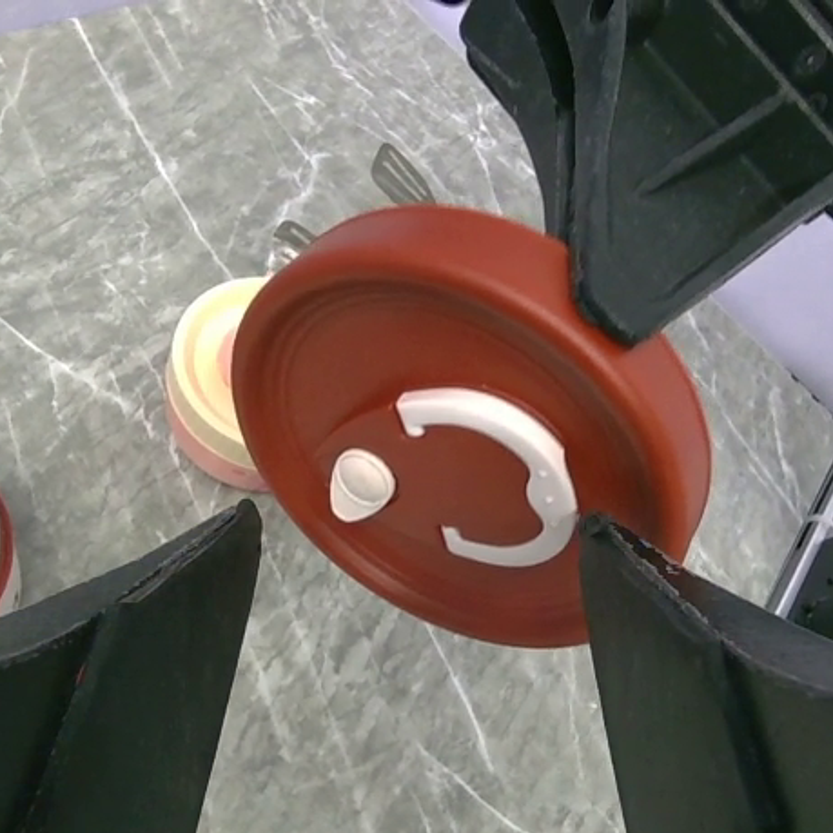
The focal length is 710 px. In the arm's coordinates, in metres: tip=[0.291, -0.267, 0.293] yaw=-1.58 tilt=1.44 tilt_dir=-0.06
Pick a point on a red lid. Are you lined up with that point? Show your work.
Red lid: pixel (425, 389)
Spot straight below the gripper: (233, 728)
Offset right in the picture ≈ -0.004 m
Offset up in the picture ≈ 0.024 m
Picture right, in the arm's axes = (cos(yaw), sin(yaw)) = (cos(-1.58), sin(-1.58)) = (-0.009, -1.000)
Picture up, in the arm's axes = (-sin(yaw), cos(yaw)) = (1.000, -0.009)
Move = offset right × picture right + offset up × picture up = -0.004 × (-0.009, -1.000) + 0.024 × (1.000, -0.009) = (0.024, 0.004) m
Target = tip + move = (0.291, -0.267) + (0.024, 0.004) = (0.315, -0.263) m
Length of the move = √(0.024² + 0.004²) = 0.024 m
Lined up (within 0.02 m)? 0.024 ≥ 0.02, so no
